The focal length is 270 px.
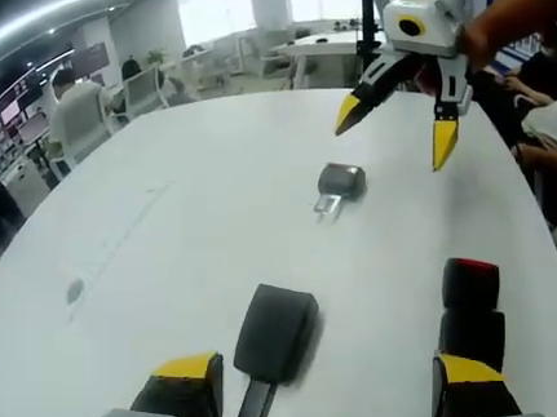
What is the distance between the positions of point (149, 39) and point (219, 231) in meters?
5.120

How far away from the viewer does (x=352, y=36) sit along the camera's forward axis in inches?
75.07

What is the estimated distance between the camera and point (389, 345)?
0.593 ft

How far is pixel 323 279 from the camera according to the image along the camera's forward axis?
24.4 centimetres

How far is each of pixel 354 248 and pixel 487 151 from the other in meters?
0.315

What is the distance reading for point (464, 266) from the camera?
0.184 metres

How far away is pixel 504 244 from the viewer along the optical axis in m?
0.217

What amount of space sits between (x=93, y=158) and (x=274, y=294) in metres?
0.849

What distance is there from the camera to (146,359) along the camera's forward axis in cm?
21.3

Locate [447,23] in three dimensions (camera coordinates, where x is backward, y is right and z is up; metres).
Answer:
(-0.183, 0.153, 0.187)

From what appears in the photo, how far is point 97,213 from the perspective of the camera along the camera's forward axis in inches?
17.71

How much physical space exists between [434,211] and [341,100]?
420 mm

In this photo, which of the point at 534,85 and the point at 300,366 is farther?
the point at 534,85

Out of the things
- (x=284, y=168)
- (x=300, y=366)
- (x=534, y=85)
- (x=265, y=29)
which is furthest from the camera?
(x=265, y=29)

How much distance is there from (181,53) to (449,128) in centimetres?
493.3

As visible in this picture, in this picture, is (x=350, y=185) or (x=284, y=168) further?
(x=284, y=168)

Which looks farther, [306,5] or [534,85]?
[306,5]

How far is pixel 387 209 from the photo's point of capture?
0.970ft

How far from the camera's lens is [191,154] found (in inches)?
20.63

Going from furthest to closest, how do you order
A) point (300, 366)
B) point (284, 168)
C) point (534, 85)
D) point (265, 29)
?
point (265, 29)
point (534, 85)
point (284, 168)
point (300, 366)

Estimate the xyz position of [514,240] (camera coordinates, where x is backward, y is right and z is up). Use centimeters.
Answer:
(-21.6, 25.8, -3.2)

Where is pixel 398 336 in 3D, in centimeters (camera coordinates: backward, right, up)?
(-18.4, 9.3, -10.2)

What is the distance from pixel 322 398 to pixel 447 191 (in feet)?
0.922
